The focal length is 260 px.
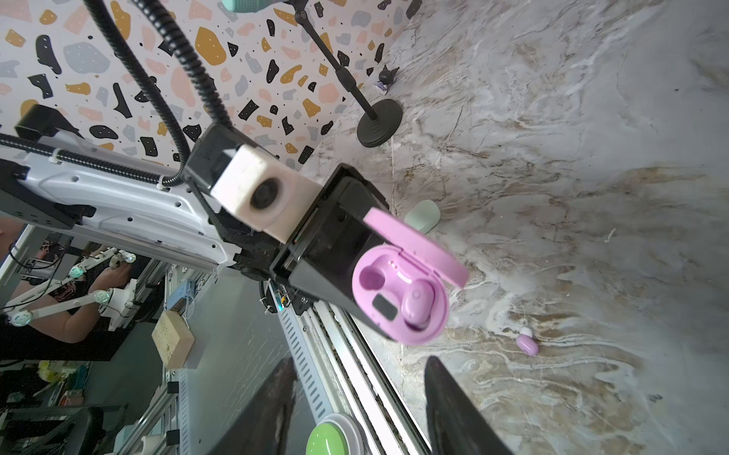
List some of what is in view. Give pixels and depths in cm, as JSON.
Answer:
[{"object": "mint oval case", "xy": [421, 215], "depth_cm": 41.1}, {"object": "pink charging case", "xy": [398, 300], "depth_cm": 13.8}]

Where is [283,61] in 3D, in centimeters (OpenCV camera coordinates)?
(-18.9, -38.7, 64.2)

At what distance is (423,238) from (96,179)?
33.8 cm

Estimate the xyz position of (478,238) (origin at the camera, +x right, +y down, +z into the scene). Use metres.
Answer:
(0.172, 0.018, 0.365)

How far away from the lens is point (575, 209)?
12.19 inches

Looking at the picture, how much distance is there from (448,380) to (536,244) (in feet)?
1.02

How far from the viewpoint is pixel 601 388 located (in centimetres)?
24.4

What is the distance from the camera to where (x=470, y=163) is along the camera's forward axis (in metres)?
0.42

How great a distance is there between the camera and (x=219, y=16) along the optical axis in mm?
543

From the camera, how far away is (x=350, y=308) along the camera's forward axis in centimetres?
15.5

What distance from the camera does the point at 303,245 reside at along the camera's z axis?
0.18 metres

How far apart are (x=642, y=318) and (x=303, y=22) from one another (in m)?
0.56

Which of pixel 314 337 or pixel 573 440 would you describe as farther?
pixel 314 337

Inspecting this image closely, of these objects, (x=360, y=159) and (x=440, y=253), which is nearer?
(x=440, y=253)

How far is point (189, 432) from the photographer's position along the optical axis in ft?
1.88

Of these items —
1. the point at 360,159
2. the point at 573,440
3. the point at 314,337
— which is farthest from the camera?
the point at 360,159

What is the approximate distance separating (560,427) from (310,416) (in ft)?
1.10

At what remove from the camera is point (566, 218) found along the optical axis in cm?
31.1
